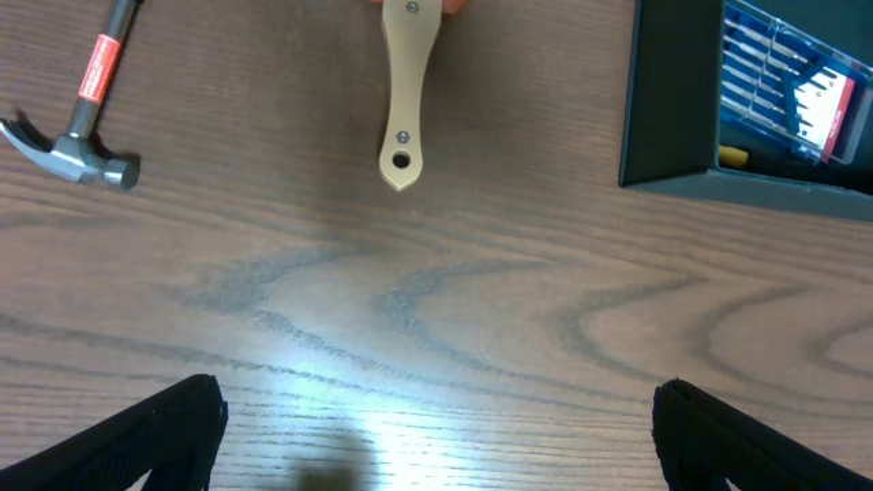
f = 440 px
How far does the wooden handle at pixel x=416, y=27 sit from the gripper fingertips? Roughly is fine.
Close to 9in.
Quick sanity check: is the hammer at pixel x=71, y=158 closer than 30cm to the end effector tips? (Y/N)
Y
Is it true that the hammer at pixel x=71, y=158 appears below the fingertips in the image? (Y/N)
N.
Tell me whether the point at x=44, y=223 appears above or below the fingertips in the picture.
The point at x=44, y=223 appears above the fingertips in the picture.
